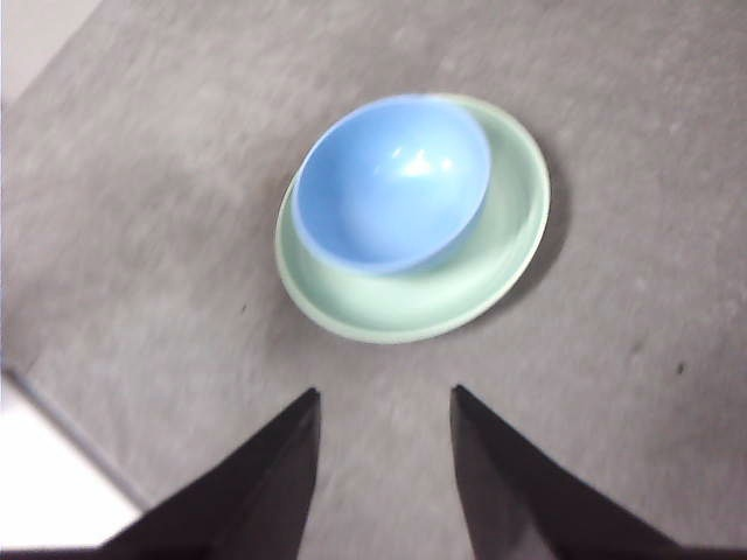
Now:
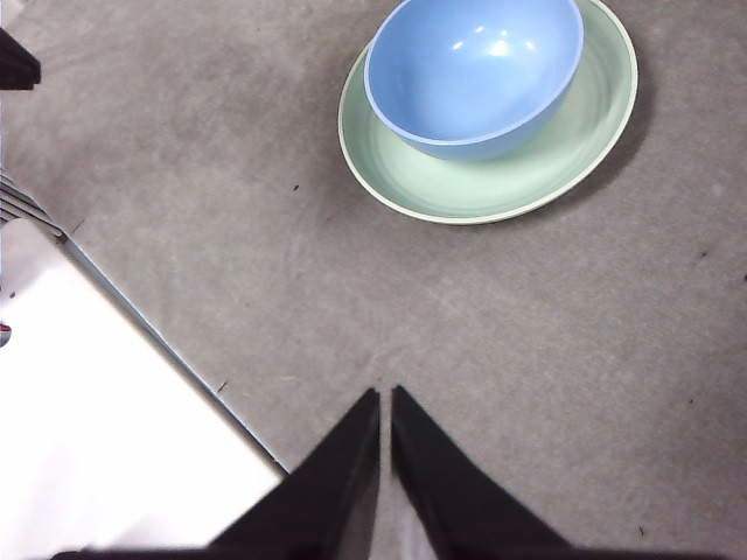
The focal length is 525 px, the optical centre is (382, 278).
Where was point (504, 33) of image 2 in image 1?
[422, 153]
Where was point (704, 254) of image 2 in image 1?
[637, 349]
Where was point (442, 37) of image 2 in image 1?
[368, 160]
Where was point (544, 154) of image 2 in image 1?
[475, 260]
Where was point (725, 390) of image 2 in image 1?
[674, 485]
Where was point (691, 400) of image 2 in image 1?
[643, 500]
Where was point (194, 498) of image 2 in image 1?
out of view
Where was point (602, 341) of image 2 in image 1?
[552, 444]
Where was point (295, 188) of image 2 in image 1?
[243, 310]
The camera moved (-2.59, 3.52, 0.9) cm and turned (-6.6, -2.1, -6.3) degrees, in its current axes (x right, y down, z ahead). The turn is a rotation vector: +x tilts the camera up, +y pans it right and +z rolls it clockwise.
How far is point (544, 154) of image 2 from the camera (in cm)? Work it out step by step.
Match in image 1: (475, 260)
Lens distortion: small
Corrected for the turn = (475, 260) rotated by (6.6, 2.1, 6.3) degrees = (501, 210)
Shift in y = 210 - 154 = 56 px
Pixels from centre = 210 - 278 = -68 px
Depth = (focal length · move down - pixels from centre · move ahead) / shift = (525 · 3.52 - (-68) · 0.9) / 56 = (1848 - (-61.2)) / 56 = 1909.2 / 56 = 34.1 cm
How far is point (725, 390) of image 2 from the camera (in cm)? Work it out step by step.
Match in image 1: (674, 485)
Lens distortion: small
Corrected for the turn = (674, 485) rotated by (6.6, 2.1, 6.3) degrees = (666, 452)
Shift in y = 452 - 390 = 62 px
Pixels from centre = 452 - 278 = 174 px
Depth = (focal length · move down - pixels from centre · move ahead) / shift = (525 · 3.52 - 174 · 0.9) / 62 = (1848 - 156.6) / 62 = 1691.4 / 62 = 27.3 cm
